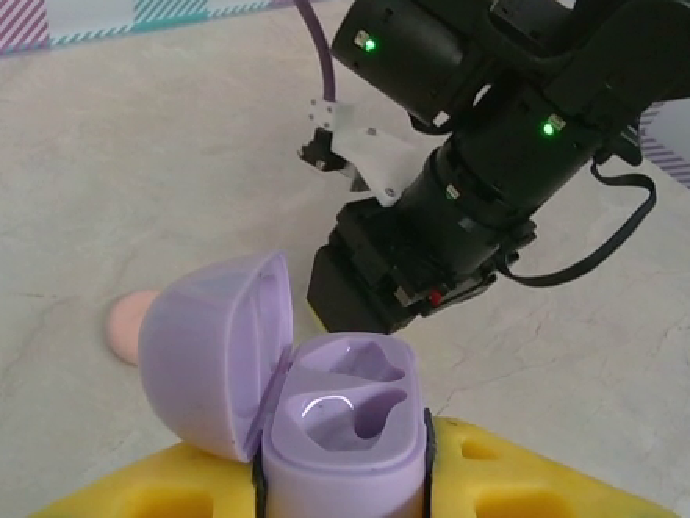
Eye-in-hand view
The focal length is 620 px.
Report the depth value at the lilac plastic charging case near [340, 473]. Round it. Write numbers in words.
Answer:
Seven centimetres.
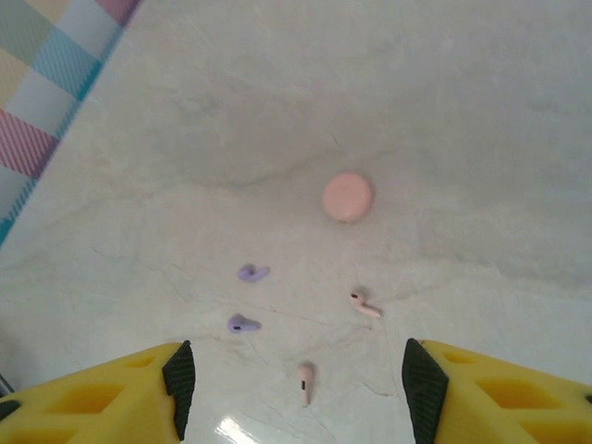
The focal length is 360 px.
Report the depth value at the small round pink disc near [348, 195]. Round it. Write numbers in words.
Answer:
Thirty-five centimetres.
